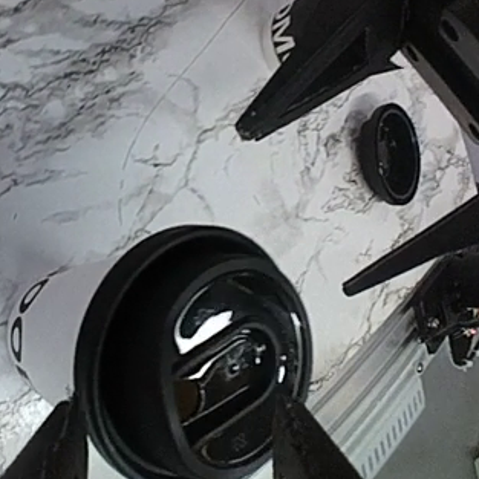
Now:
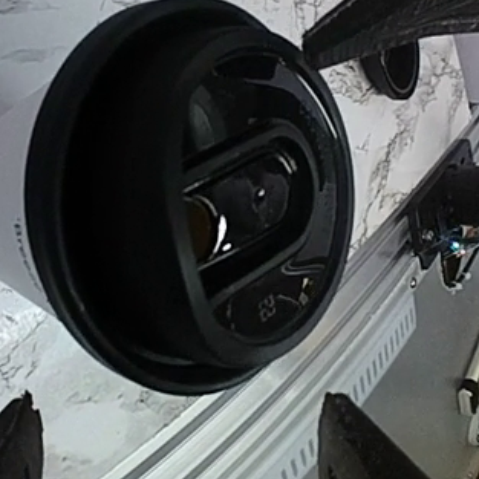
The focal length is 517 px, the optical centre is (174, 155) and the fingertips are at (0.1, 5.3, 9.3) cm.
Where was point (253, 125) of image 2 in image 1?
[230, 323]
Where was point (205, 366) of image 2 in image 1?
out of view
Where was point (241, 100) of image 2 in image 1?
[222, 308]
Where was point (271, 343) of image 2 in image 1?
[242, 464]
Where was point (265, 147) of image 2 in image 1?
[239, 336]
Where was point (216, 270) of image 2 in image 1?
[199, 422]
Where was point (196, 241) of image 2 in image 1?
[183, 408]
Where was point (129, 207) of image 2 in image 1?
[141, 394]
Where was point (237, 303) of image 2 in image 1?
[214, 443]
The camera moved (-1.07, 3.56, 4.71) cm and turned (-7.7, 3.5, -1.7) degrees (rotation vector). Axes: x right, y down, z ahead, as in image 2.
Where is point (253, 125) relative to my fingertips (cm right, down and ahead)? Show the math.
Same point in image 1: (230, 323)
Lens distortion: small
Corrected for the turn = (230, 323) rotated by (7.7, -3.5, 1.7) degrees = (193, 249)
Disparity in y = 249 - 125 = 124 px
Pixels from centre = 249 - 155 = 94 px
Depth = (focal length × move down - pixels from centre × move ahead) / disparity = (517 × 3.56 - 94 × 4.71) / 124 = (1840.52 - 442.74) / 124 = 1397.78 / 124 = 11.3 cm
Right of the camera = (x - centre x) × depth / focal length = (253 - 174) × 11.3 / 517 = 1.7 cm
Down from the camera = (y - centre y) × depth / focal length = (125 - 155) × 11.3 / 517 = -0.7 cm
From the fingertips = (right, down, depth) - fingertips = (1.7, -0.7, 11.3) - (0.1, 5.3, 9.3) = (1.6, -6.0, 2.0) cm
Is that point where the fingertips would close? no
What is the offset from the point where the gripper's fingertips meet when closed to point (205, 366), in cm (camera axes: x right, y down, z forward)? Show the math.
Same point in image 1: out of view, so can't triangulate
Estimated depth ≈ 9.8 cm
Right of the camera ≈ 0.6 cm
Down from the camera ≈ 4.2 cm
From the fingertips = (right, down, depth) - fingertips = (0.6, 4.2, 9.8) - (0.1, 5.3, 9.3) = (0.5, -1.1, 0.5) cm
Is that point where the fingertips would close? maybe
